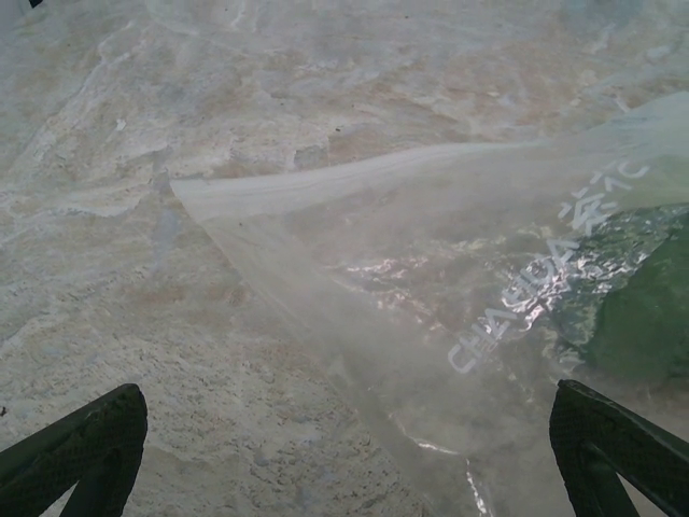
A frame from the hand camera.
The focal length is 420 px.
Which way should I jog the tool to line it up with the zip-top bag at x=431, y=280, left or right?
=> Right.
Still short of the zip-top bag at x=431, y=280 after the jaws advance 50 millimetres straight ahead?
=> Yep.
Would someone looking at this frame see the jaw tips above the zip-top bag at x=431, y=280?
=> Nope.
